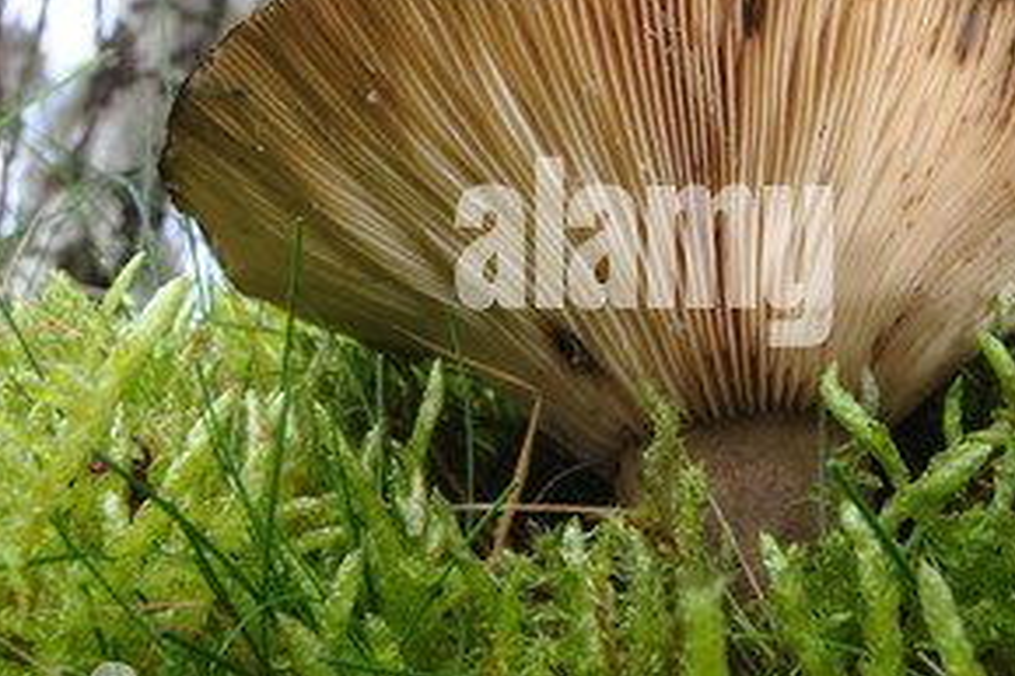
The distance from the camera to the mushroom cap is 0.134 metres.
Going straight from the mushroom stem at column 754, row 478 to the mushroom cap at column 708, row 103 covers 0.048 metres.
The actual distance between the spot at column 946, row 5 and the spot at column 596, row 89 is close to 0.041 metres.
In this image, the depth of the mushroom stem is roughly 0.147 metres.
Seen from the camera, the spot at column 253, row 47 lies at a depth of 0.131 metres.
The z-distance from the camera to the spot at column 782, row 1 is 0.129 metres.
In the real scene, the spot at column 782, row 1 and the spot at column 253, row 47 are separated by 0.060 metres, point to point.
